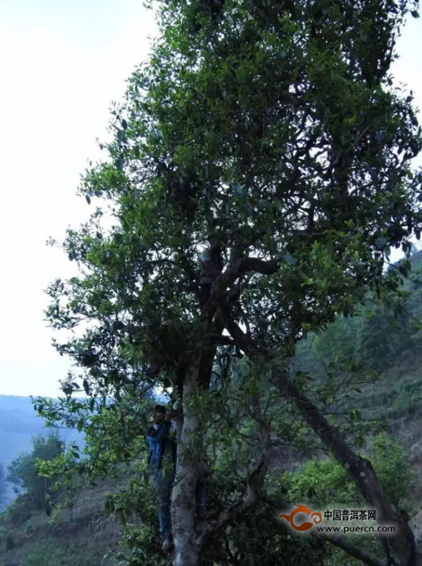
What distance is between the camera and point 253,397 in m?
4.81

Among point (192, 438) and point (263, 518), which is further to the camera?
point (263, 518)

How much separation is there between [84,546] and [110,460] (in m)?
29.0

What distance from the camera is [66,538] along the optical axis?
31.8 meters

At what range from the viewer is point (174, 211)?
19.0 ft

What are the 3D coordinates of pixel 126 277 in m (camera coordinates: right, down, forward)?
(-0.94, -0.06, 5.35)

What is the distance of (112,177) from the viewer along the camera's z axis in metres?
6.08

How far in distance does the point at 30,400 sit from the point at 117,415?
1.12 metres

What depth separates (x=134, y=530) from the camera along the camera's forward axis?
21.2 feet

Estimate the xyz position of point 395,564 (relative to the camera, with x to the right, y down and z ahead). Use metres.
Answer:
(2.09, 3.19, 5.46)

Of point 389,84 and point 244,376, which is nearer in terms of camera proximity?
point 244,376

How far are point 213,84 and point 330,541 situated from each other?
554cm

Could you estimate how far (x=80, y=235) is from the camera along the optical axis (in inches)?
260

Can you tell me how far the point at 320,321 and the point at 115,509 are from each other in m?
3.04

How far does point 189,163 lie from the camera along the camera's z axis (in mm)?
5430

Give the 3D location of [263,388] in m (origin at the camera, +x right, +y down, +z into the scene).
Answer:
(0.54, 1.10, 5.02)

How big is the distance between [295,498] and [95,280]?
4.37 m

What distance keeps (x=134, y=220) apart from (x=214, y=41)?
2485 mm

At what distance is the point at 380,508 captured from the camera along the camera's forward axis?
4953 millimetres

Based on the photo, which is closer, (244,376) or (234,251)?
(244,376)

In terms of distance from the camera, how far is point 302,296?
464cm
